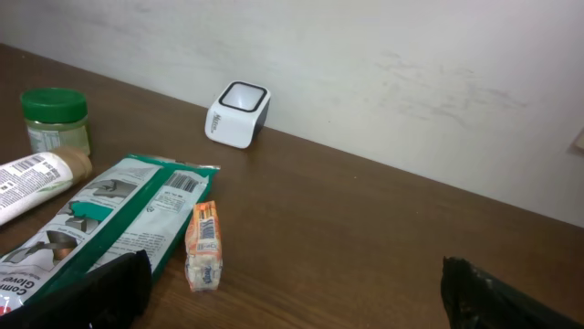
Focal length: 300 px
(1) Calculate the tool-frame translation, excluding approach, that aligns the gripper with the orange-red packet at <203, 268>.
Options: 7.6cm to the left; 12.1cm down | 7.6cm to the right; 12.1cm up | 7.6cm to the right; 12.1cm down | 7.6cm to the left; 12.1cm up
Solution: 7.6cm to the left; 12.1cm down
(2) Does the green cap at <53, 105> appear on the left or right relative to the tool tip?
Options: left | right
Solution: left
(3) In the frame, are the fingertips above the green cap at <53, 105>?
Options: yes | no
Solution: no
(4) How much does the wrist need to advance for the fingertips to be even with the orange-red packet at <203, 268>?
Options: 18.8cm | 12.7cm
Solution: 12.7cm
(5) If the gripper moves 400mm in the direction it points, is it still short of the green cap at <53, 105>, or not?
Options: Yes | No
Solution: No
